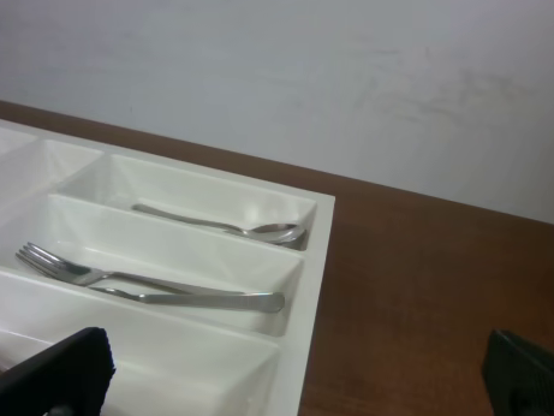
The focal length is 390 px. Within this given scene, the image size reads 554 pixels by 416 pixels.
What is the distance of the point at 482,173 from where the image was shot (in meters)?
0.580

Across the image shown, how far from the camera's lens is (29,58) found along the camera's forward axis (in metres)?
0.631

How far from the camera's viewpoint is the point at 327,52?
0.545 meters

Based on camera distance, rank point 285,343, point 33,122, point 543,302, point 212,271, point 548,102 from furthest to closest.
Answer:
point 33,122, point 548,102, point 543,302, point 212,271, point 285,343

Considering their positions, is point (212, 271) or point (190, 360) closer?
point (190, 360)

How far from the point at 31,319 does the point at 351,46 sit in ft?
1.585

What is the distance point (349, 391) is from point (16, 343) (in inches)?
9.45

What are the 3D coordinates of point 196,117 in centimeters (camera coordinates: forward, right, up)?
(62.5, -12.7, 14.5)

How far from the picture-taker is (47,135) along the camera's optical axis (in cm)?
46.7

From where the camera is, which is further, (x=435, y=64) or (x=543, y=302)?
(x=435, y=64)

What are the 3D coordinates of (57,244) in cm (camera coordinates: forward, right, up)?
(37.5, -20.7, -3.5)

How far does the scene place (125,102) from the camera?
2.089 ft

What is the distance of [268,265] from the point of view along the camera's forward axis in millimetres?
349

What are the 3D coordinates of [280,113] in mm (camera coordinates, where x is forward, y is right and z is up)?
(598, 6, 145)

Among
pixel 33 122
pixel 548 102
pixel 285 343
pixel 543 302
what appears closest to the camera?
pixel 285 343

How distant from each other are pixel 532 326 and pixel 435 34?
377 millimetres

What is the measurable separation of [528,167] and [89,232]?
588 millimetres

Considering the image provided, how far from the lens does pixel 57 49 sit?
24.27 inches

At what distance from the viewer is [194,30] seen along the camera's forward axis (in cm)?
56.6

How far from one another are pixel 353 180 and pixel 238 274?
12.52 inches

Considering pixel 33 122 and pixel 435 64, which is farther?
pixel 33 122

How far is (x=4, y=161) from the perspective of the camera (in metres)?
0.410

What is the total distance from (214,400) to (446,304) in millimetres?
245
